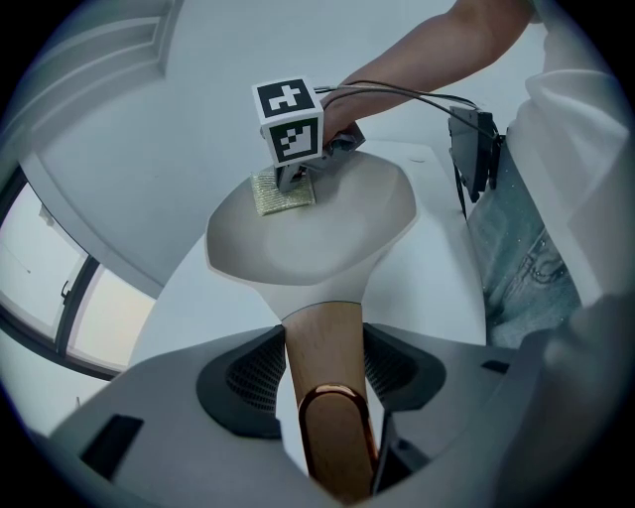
Say how far point (388, 133) is from point (321, 183). Answer in millimeters.
520
How far does the camera sit from point (321, 183) (millimeters)?
308
Estimate how far from the lens point (220, 133) is. Answer in millimeters.
709
For point (414, 240) and point (191, 225), which is farther from the camera?
point (191, 225)
Find the distance between point (295, 220) and the camera. Answer in millimeters.
293
Taking depth into account, what's the distance between point (220, 133) and point (213, 190) (millimeters)?
515
Which of these two is further from the camera: point (388, 133), point (213, 190)?
point (213, 190)
What distance separates point (295, 220) from point (191, 225) (millimeters)?
1182
